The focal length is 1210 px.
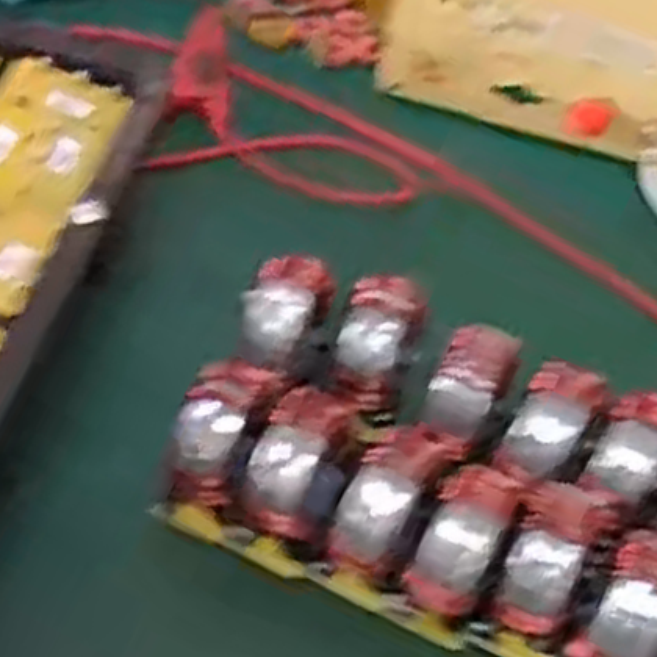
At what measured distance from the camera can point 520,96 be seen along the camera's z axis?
666 mm

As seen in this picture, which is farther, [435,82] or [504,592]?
[435,82]

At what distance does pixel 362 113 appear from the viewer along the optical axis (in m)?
0.691

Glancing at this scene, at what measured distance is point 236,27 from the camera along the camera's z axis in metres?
0.683

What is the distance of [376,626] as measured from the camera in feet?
1.717

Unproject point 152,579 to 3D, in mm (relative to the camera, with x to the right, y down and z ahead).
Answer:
(-76, 108, 510)

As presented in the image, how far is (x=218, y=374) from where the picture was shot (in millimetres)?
452

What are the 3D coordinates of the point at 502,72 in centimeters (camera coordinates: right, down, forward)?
(8.9, -13.1, 65.7)

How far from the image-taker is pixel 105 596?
50.4cm

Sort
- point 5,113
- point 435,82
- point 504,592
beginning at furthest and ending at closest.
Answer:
point 435,82 → point 5,113 → point 504,592

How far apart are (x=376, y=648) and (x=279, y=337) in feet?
0.477

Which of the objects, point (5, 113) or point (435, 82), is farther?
point (435, 82)

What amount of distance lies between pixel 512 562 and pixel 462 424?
0.221 feet

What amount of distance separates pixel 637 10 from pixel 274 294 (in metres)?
0.255

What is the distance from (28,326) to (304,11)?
353mm

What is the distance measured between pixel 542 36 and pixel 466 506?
29.7cm

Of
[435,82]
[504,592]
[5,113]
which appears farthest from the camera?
[435,82]

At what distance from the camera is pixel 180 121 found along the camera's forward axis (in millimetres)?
638

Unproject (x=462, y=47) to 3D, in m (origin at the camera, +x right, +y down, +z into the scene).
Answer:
(0.068, -0.143, 0.652)

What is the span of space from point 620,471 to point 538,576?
0.063 metres

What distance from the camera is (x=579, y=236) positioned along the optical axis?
2.260 feet

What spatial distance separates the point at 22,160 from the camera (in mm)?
523
